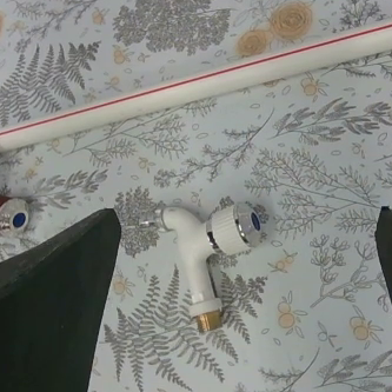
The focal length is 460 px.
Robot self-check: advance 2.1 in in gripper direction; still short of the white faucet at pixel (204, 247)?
Yes
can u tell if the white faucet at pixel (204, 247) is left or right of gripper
Left
